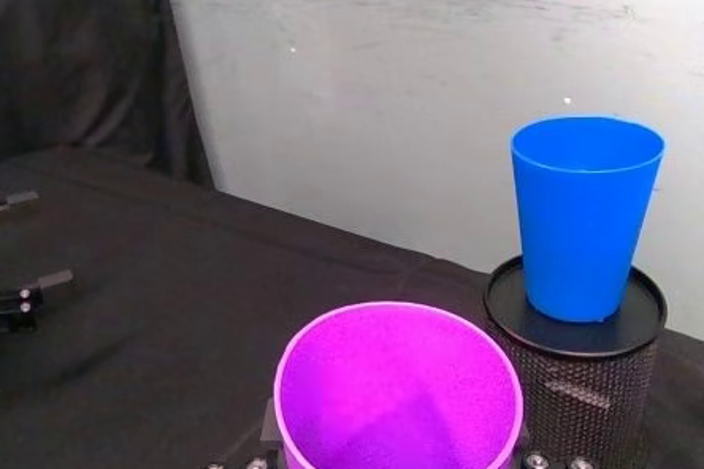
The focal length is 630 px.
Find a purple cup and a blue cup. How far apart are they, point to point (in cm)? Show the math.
Purple cup: at (398, 401), depth ~ 16.4 cm
Blue cup: at (560, 179), depth ~ 25.3 cm
Gap in the image plane ~ 9.7 cm
Depth gap = 25.3 - 16.4 = 8.9 cm
Straight-line distance = sqrt(gap in the image plane**2 + depth gap**2) = sqrt(9.7**2 + 8.9**2) = 13.2 cm
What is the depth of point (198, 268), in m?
0.539
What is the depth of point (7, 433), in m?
0.391
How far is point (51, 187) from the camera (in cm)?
72.5
